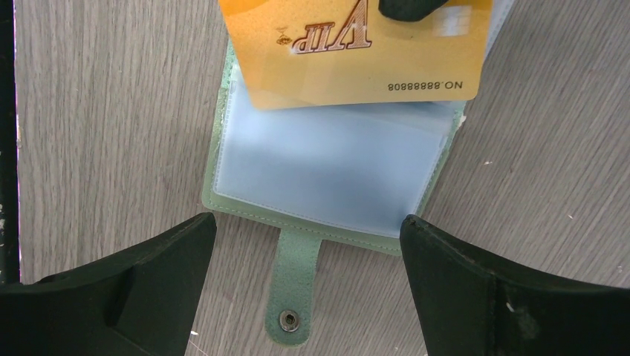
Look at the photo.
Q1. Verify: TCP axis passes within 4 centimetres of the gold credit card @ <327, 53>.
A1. No

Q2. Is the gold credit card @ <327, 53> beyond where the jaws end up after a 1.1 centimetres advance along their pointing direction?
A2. Yes

